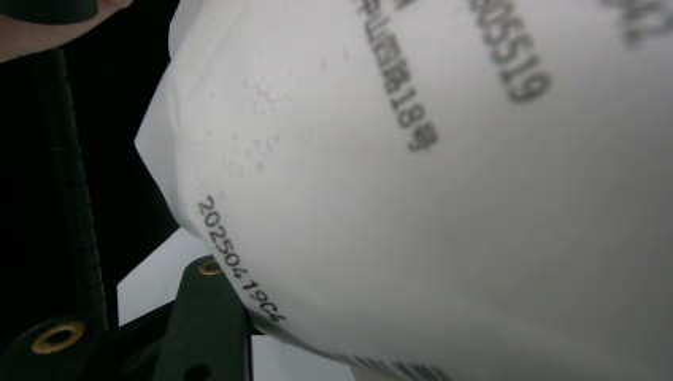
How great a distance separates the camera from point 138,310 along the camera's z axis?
0.28 m

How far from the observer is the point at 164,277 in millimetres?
298

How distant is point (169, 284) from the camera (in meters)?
0.29

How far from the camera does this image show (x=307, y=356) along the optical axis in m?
0.17

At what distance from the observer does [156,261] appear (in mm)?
328
